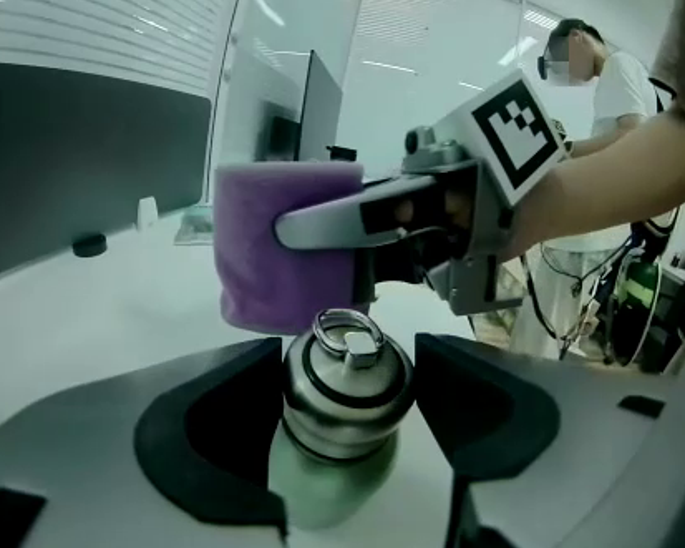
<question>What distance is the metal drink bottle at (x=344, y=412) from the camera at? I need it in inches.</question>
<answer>About 3.2 inches from the camera.</answer>
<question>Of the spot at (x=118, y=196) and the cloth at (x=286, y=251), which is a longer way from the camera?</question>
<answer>The spot at (x=118, y=196), I'd say.</answer>
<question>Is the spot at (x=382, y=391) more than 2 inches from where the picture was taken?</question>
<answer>yes</answer>
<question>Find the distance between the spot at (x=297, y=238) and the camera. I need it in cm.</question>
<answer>The camera is 15.5 centimeters from the spot at (x=297, y=238).</answer>
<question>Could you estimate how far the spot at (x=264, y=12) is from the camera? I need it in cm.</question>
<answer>About 45.4 centimeters.</answer>
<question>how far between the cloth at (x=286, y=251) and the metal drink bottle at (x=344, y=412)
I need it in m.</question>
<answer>The distance is about 0.111 meters.</answer>
